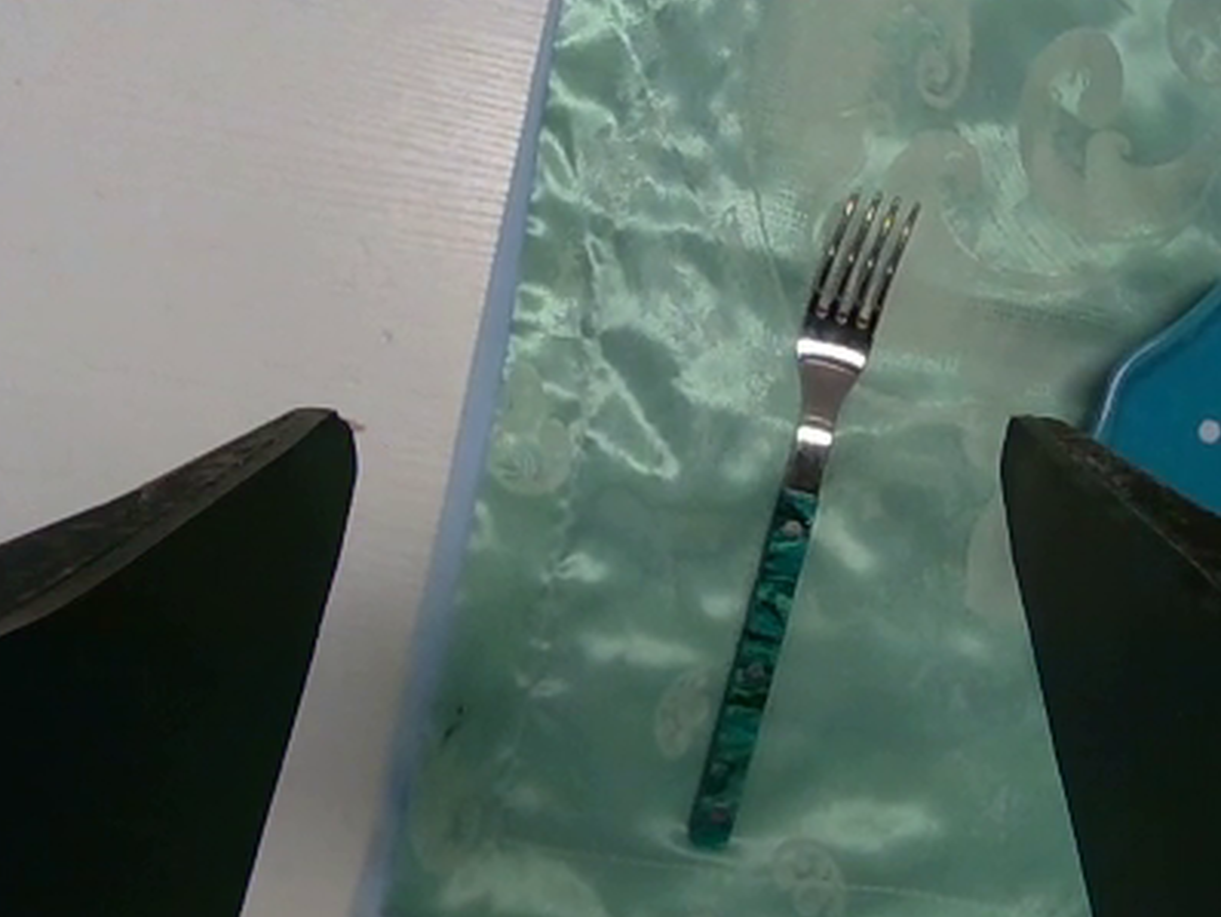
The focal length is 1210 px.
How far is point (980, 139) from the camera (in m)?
0.403
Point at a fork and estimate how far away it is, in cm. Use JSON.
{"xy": [869, 237], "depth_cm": 39.7}
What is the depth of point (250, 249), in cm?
37.7
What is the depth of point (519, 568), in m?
0.378
